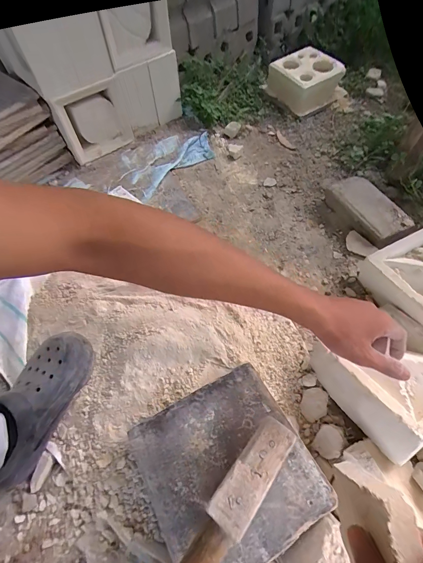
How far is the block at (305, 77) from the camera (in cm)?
116.0
